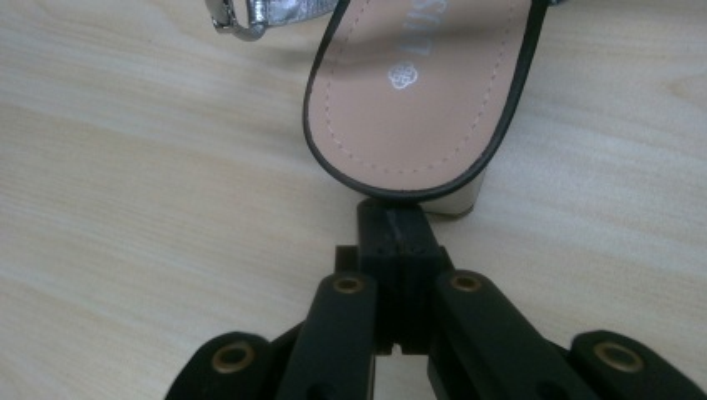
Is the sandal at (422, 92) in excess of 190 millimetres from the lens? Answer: No.
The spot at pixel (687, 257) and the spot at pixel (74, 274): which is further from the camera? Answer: The spot at pixel (74, 274).
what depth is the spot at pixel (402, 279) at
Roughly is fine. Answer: 78 millimetres.
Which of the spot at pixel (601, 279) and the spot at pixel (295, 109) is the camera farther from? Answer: The spot at pixel (295, 109).
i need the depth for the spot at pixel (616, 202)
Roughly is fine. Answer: 129 millimetres.
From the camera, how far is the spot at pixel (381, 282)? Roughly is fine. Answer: 79 millimetres.
